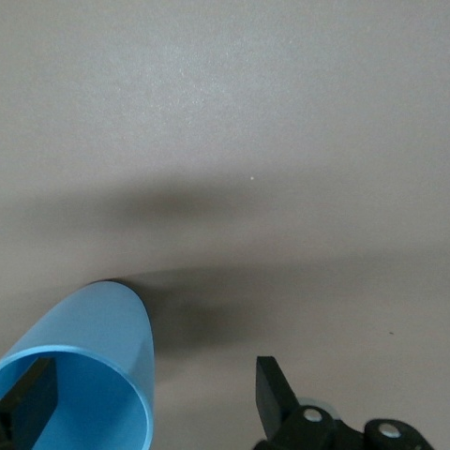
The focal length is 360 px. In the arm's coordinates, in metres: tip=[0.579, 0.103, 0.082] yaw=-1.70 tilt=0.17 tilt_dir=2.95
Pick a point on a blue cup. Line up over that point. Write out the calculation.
Blue cup: at (97, 335)
Going straight down, the gripper lands at: (166, 285)
Offset right in the picture ≈ -0.027 m
Offset up in the picture ≈ 0.015 m, ignoring height (the point only appears below the landing spot because of the viewpoint)
Picture right, in the arm's axes = (cos(yaw), sin(yaw)) = (cos(-1.70), sin(-1.70)) = (-0.129, -0.992)
Picture up, in the arm's axes = (-sin(yaw), cos(yaw)) = (0.992, -0.129)
Move = offset right × picture right + offset up × picture up = -0.027 × (-0.129, -0.992) + 0.015 × (0.992, -0.129) = (0.018, 0.025) m
Goal = tip + move = (0.579, 0.103) + (0.018, 0.025) = (0.597, 0.128) m
Length of the move = √(0.018² + 0.025²) = 0.031 m
Lined up to begin with (within 0.02 m)? 0.031 ≥ 0.02, so no
